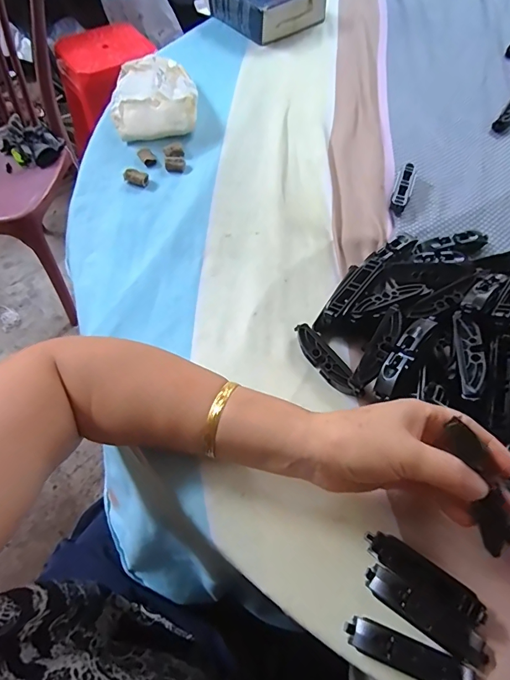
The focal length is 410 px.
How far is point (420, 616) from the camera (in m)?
0.25
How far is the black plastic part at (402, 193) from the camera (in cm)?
46.6
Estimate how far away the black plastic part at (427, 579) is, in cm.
27.1
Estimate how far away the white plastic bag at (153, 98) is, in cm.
55.0
